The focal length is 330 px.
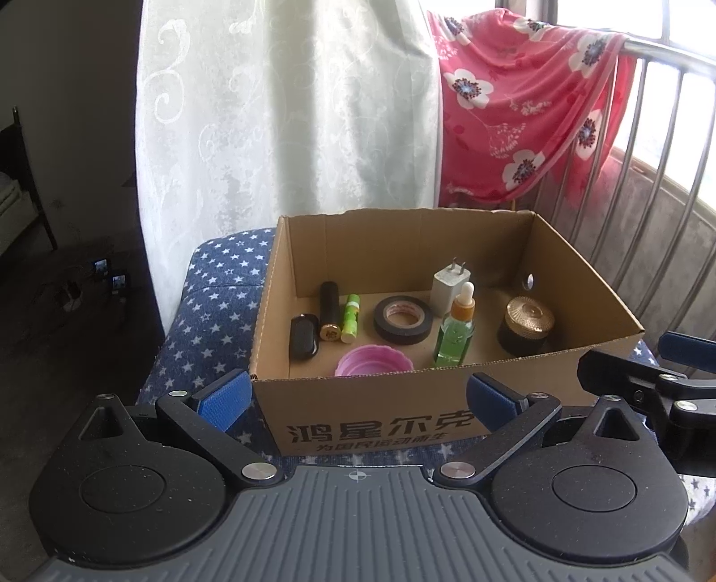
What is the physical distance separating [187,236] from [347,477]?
1.597ft

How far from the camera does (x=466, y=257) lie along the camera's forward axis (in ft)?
1.317

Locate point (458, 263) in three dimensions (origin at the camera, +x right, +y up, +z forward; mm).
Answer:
(122, 44, 406)

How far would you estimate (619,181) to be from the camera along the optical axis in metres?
0.867

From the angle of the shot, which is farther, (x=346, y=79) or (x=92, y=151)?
(x=92, y=151)

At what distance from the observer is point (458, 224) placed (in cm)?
37.1

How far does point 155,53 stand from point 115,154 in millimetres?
1426

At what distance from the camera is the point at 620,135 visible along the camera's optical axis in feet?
2.665

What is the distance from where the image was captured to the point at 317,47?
663mm

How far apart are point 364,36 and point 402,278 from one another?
0.832 metres

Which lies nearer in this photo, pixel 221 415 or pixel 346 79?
pixel 221 415

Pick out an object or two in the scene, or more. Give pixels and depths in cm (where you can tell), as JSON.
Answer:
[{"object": "black fob", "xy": [304, 335], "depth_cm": 34.7}, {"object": "green tube", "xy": [350, 318], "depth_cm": 36.4}, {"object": "open cardboard box", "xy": [372, 421], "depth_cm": 22.3}, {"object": "pink lid", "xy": [374, 362], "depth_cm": 32.6}, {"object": "metal railing", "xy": [671, 134]}, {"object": "red floral cloth", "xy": [524, 107], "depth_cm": 101.2}]

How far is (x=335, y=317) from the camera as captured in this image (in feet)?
1.206

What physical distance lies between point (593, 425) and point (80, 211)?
2.072 metres

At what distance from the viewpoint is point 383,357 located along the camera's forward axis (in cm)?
32.5

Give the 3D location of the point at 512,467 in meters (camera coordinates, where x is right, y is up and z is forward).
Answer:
(0.032, -0.036, 0.060)

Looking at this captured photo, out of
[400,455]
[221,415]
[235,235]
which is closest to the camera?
[221,415]

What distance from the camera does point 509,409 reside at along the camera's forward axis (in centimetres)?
9.7
